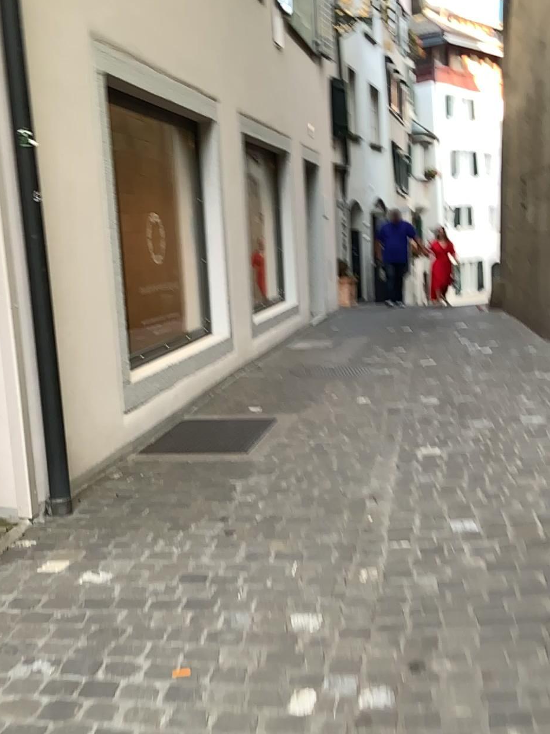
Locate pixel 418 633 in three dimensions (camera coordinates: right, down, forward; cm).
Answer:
(43, 79, 280)

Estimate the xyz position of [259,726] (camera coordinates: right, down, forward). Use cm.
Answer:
(-4, 89, 235)

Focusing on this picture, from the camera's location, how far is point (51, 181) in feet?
14.3

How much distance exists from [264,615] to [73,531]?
1255 millimetres

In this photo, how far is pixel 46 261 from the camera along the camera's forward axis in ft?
13.7

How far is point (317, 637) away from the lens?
9.25 feet

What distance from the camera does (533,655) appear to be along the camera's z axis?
2.59 m

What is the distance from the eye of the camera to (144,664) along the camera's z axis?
267 cm

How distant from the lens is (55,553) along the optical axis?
12.0ft

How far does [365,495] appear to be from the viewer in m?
4.22

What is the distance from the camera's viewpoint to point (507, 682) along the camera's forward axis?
2467 millimetres

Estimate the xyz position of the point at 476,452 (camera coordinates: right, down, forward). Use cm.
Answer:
(102, 43, 476)

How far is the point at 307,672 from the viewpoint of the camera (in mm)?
2605
